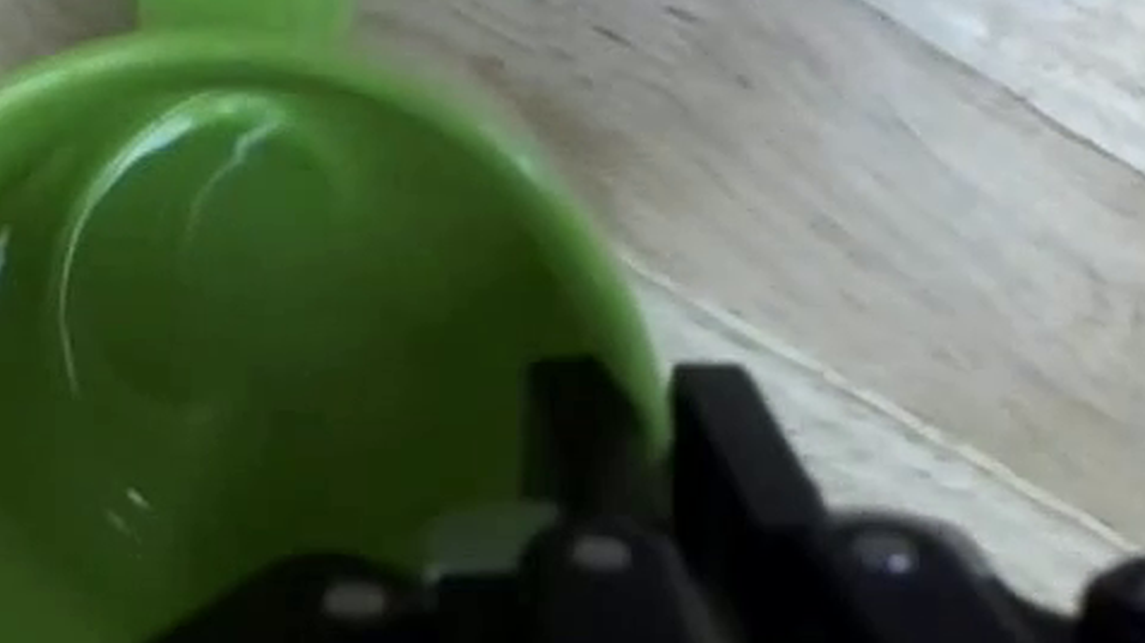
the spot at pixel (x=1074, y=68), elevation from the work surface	0 inches
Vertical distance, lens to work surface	11 inches
